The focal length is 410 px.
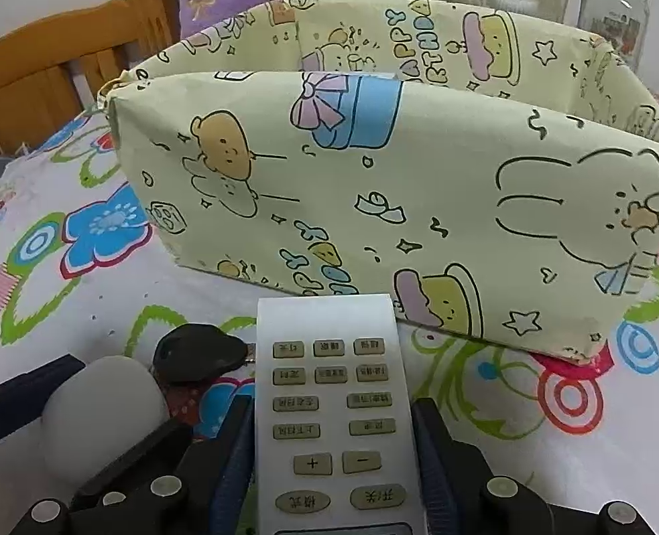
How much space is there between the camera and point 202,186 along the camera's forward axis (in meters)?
0.142

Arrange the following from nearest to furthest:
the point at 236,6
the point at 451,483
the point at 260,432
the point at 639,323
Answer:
the point at 451,483
the point at 260,432
the point at 639,323
the point at 236,6

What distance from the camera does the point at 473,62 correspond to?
0.206 meters

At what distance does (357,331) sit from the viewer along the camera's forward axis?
0.121m

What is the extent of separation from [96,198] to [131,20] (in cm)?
47.7

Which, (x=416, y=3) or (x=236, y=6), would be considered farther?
(x=236, y=6)

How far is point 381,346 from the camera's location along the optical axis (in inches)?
4.63

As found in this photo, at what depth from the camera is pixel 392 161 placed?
0.107 metres

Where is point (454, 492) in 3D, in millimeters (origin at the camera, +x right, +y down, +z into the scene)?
(25, 44, 71)

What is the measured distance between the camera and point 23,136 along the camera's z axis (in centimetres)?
78.4

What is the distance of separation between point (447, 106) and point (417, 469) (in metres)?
0.092

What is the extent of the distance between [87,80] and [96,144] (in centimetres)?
47.4

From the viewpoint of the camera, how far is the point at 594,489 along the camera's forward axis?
4.28 inches

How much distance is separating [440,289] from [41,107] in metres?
0.967

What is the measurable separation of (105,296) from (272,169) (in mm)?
130

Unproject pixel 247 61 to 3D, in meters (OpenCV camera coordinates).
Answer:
(-0.045, -0.114, 0.203)

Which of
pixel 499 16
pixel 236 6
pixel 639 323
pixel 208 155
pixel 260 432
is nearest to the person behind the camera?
pixel 260 432

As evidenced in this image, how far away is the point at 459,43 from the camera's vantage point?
0.665 feet

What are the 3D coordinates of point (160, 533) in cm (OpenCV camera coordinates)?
(-3.0, 4.6, 5.7)

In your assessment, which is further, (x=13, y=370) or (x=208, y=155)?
(x=13, y=370)

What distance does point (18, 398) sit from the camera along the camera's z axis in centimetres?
11.5

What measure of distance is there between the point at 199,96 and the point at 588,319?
144mm

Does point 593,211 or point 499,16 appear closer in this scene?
point 593,211
